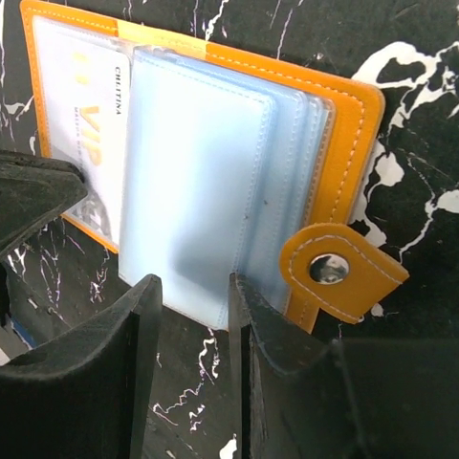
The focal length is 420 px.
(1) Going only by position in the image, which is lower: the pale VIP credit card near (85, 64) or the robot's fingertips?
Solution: The robot's fingertips.
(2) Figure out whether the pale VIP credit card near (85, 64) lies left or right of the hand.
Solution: Left.
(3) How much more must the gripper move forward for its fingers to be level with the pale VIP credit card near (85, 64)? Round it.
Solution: 7cm.
